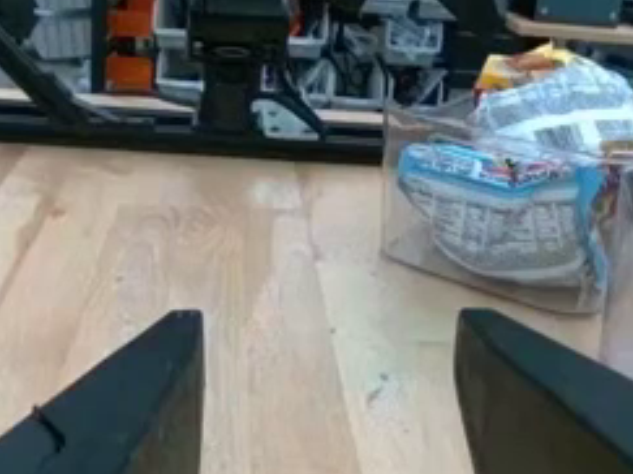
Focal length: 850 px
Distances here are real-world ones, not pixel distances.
1. What's the straight distance from pixel (339, 313) over to pixel (324, 32)?
Roughly 210.1 centimetres
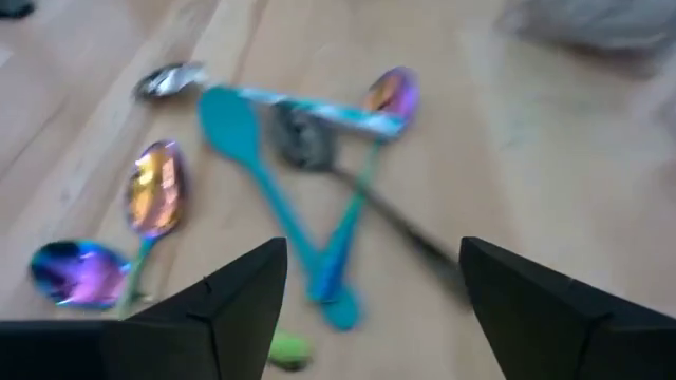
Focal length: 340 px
2. What's the straight distance from pixel (208, 233) over to pixel (388, 298)?
Roughly 10.4 centimetres
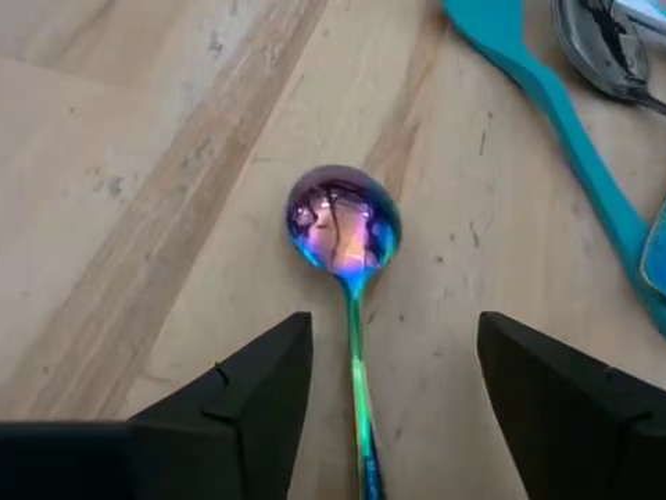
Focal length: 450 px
3. What's the straight distance from pixel (489, 379) over to pixel (444, 174)?
Roughly 6.9 centimetres
